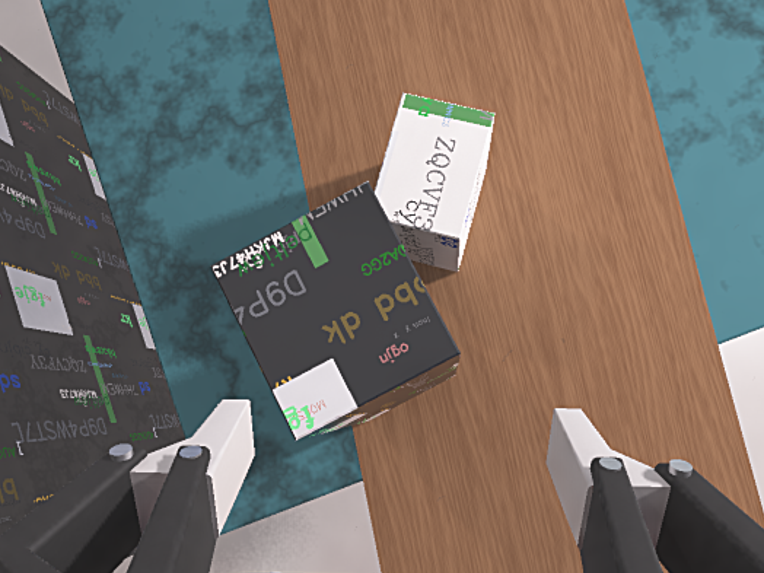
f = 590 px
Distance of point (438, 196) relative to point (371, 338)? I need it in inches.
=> 6
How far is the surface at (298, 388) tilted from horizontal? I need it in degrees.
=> 0
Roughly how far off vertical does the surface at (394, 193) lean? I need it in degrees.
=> 90
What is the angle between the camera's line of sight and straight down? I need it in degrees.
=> 13
